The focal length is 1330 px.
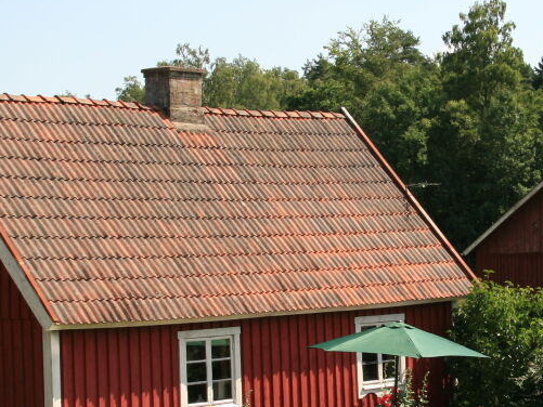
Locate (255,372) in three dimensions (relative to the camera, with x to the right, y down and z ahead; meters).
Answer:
(-0.24, 2.41, 18.95)

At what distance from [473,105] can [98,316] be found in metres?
46.1

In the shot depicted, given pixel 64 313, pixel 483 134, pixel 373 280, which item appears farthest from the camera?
pixel 483 134

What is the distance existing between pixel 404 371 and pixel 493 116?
38636mm

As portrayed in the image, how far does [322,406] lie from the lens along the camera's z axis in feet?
65.1

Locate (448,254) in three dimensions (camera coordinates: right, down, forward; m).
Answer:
(2.99, 0.86, 22.50)

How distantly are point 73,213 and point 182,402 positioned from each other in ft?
9.68

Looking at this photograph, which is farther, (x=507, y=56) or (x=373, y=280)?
(x=507, y=56)

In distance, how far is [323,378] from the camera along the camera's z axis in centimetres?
1993

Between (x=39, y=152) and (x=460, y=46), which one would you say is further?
(x=460, y=46)

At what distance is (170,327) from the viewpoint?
59.2ft

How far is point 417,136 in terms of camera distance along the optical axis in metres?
58.2

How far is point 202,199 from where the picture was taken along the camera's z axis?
66.8 ft

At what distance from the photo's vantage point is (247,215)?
67.6 ft

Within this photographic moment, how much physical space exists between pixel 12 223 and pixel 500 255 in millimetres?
18639

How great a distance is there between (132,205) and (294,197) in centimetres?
328

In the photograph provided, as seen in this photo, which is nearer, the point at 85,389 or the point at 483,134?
the point at 85,389

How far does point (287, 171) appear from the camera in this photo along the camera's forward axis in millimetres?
22277

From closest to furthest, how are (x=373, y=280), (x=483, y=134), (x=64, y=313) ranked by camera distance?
(x=64, y=313)
(x=373, y=280)
(x=483, y=134)

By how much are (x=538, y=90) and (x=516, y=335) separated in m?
59.7

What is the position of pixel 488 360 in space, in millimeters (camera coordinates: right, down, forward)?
(3404, 2476, 20732)

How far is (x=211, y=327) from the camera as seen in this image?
18.6 meters

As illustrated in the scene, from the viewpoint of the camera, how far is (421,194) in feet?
193
